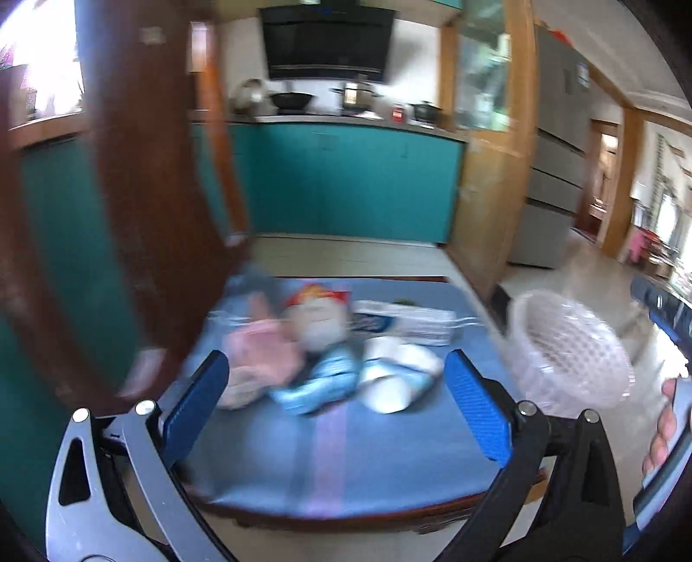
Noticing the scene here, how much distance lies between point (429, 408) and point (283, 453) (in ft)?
0.55

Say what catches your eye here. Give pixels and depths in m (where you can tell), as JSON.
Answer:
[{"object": "grey ball", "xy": [318, 324], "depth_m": 0.298}, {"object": "pink wad", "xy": [260, 350], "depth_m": 0.242}, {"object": "blue-white wrapper", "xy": [320, 385], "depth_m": 0.268}, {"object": "toothpaste box", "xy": [407, 322], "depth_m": 0.347}, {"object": "lined white basket", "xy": [567, 355]}, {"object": "blue chair cushion", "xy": [346, 454], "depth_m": 0.219}]

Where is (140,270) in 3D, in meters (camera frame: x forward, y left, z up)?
(0.174, 0.158, 0.006)

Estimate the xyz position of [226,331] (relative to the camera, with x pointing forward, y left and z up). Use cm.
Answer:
(36.4, 15.9, -7.8)

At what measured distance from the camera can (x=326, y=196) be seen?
1551 millimetres

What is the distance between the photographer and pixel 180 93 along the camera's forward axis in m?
0.21

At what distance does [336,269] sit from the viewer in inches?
55.56

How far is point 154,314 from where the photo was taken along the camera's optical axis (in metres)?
0.19

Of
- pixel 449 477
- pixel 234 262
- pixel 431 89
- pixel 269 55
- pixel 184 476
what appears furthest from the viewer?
pixel 431 89

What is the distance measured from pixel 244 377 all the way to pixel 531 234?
192.5 centimetres

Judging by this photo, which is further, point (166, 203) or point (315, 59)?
point (315, 59)

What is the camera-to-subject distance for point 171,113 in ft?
0.68

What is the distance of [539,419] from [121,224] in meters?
0.27

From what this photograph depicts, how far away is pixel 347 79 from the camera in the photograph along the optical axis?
59.10 inches

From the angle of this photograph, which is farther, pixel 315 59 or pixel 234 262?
pixel 315 59

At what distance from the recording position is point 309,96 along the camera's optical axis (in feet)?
4.56

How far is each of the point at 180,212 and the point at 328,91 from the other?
5.966 ft

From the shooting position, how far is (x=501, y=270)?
1.11m
